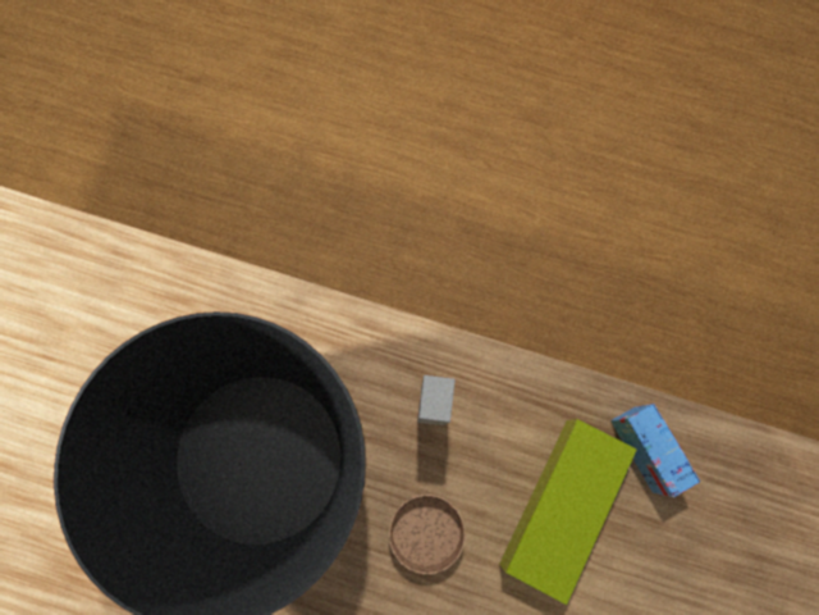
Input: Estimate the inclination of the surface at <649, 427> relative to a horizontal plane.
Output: 0°
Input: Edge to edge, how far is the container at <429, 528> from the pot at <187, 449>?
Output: 5.5 cm
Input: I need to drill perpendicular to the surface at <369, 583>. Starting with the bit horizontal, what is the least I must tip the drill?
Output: 90°
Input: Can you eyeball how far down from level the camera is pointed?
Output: 80°
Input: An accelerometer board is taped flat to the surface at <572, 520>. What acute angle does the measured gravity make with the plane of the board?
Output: 90°
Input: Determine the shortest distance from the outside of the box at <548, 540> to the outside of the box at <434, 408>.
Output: 12.1 cm
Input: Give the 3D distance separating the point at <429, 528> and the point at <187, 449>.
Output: 28.1 cm
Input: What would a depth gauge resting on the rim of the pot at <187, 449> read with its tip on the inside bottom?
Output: 20.2 cm
